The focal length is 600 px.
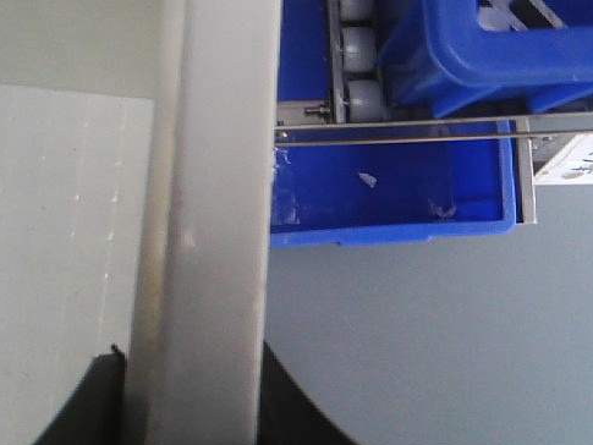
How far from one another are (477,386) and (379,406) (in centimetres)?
15.5

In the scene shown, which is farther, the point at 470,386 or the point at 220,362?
the point at 470,386

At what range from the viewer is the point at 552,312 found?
3.171 feet

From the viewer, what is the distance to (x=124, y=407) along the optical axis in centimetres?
9.0

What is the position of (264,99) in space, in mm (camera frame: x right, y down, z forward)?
(-4, -17, 81)

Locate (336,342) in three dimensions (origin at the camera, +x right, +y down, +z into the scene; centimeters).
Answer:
(6.4, 19.1, 97.1)

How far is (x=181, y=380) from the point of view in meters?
0.080

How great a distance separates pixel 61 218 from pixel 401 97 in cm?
20.4

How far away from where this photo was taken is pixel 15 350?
298mm

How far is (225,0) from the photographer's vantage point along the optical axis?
0.079m

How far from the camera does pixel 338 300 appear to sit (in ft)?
3.175

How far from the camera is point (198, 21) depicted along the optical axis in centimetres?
7.8

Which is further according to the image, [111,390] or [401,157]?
[401,157]

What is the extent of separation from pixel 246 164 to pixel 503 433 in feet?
3.305

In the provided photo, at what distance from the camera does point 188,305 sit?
0.079 m

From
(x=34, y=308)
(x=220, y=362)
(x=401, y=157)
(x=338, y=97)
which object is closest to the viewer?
(x=220, y=362)

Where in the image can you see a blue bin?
(396, 192)

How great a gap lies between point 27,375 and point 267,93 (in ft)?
0.880
